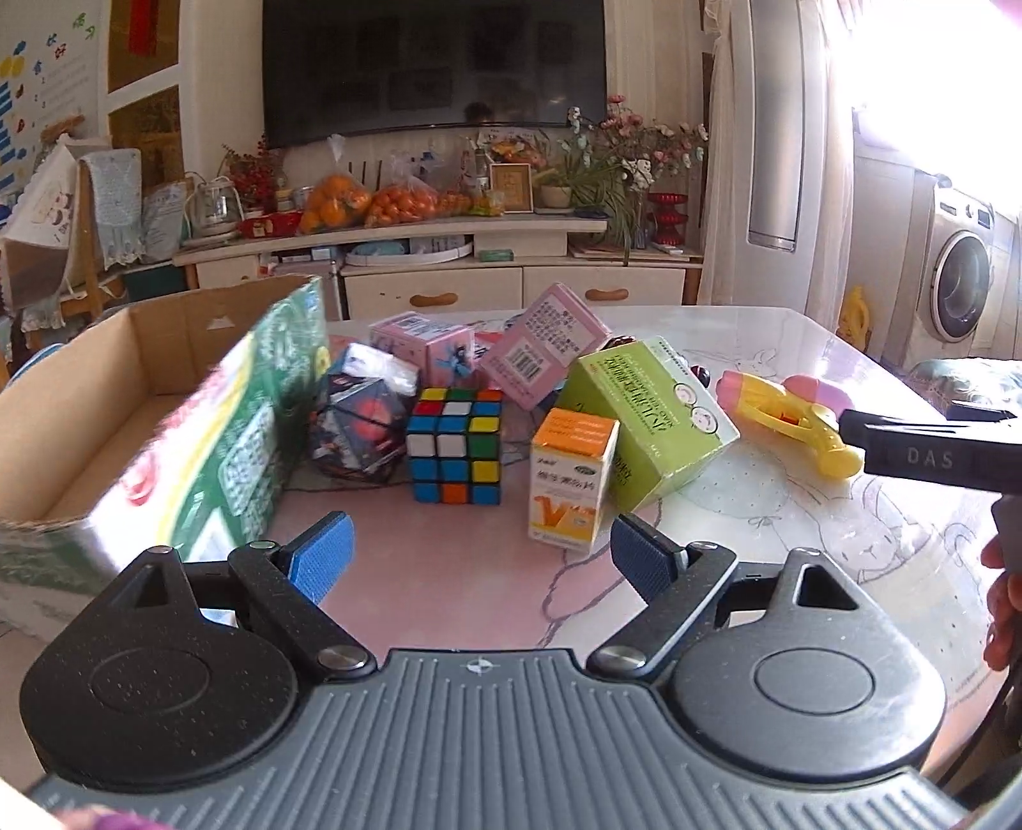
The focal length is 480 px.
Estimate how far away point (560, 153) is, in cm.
140.0
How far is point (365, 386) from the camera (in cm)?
25.6
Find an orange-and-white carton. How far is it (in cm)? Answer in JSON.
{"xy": [570, 489], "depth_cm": 21.2}
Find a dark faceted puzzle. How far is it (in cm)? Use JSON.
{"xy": [360, 424], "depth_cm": 24.8}
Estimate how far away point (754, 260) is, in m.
1.233
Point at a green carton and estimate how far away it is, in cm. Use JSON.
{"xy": [651, 424], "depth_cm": 22.8}
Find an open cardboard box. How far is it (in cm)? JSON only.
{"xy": [128, 409], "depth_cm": 35.1}
